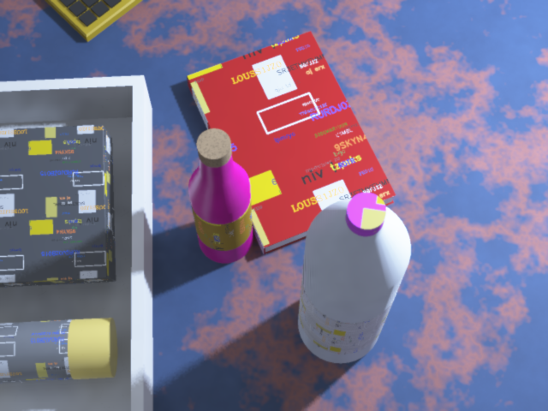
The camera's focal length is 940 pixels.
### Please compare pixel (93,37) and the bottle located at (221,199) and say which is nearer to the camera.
the bottle located at (221,199)

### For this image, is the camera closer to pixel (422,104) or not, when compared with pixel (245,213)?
no

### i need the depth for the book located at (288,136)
105.5 cm

